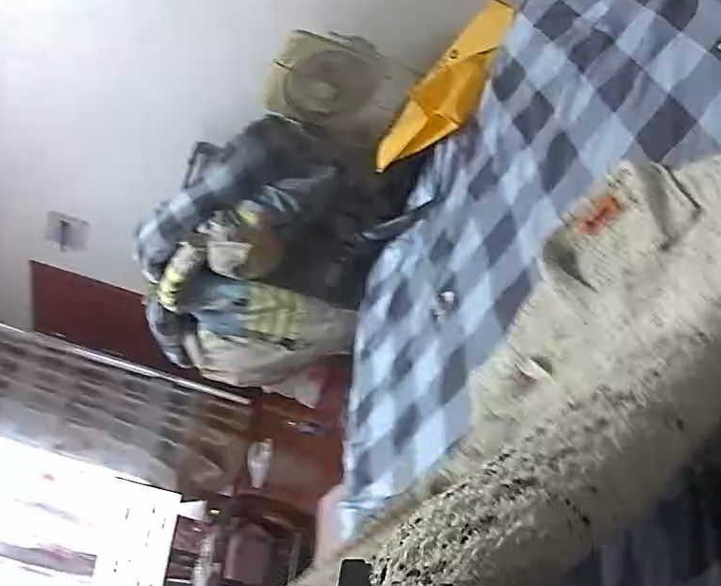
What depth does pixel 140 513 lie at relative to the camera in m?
2.443

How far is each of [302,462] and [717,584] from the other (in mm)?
2624

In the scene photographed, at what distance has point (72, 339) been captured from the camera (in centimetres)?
379.5

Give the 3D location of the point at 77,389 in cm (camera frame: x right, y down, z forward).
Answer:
(-198.3, 58.7, 373.0)

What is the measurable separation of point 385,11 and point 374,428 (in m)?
1.651

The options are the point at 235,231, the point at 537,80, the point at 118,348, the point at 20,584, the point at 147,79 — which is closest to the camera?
the point at 537,80

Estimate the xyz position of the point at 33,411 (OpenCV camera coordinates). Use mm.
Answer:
(-2281, 704, 3572)

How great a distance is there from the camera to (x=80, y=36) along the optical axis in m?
2.170

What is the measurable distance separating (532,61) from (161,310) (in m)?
1.652

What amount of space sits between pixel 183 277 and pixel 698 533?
1.762 meters

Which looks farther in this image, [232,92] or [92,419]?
[92,419]

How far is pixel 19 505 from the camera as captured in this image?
3253 millimetres

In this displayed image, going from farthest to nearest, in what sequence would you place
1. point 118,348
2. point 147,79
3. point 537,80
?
point 118,348 > point 147,79 > point 537,80

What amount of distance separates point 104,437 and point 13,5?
9.185 ft

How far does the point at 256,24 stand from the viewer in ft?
6.889

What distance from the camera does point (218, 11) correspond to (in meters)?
2.078

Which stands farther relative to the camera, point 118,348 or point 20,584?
point 118,348

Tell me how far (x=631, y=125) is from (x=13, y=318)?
4.156 m

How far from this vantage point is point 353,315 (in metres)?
1.945

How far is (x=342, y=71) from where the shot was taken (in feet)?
6.677

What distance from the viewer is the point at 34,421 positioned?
3.543m

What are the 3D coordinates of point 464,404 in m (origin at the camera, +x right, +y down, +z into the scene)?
(0.129, 0.137, 0.715)

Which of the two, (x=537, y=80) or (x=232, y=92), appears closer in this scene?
(x=537, y=80)
